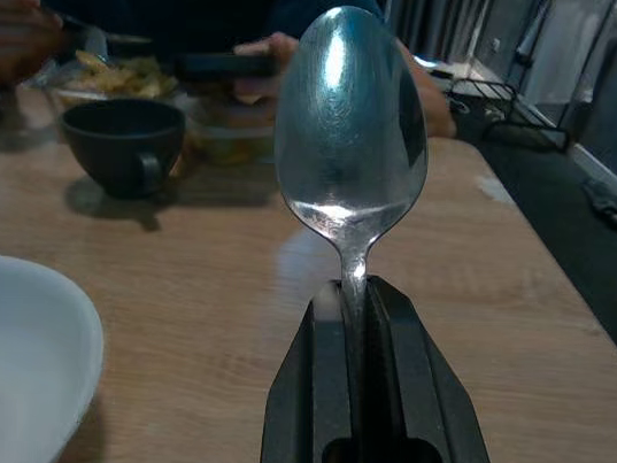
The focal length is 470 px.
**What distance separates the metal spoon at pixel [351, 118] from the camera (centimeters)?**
12.3 cm

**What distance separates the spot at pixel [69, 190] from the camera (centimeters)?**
39.1 cm

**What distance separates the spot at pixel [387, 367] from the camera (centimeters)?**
7.5 cm

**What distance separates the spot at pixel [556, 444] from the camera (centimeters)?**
22.9 cm

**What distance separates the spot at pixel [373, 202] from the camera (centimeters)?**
12.2 cm

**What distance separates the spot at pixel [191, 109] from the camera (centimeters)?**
41.7 cm

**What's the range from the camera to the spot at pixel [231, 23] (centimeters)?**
59.7 cm

